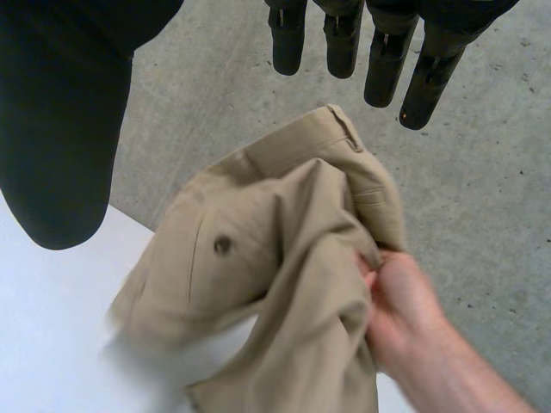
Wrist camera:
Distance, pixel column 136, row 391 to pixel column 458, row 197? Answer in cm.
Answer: 60.7
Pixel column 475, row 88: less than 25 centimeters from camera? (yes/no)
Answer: No
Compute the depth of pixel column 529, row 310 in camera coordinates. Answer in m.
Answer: 0.624
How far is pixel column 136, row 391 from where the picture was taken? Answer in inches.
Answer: 16.8
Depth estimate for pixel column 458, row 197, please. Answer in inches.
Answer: 24.6
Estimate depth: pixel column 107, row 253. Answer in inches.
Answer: 24.2
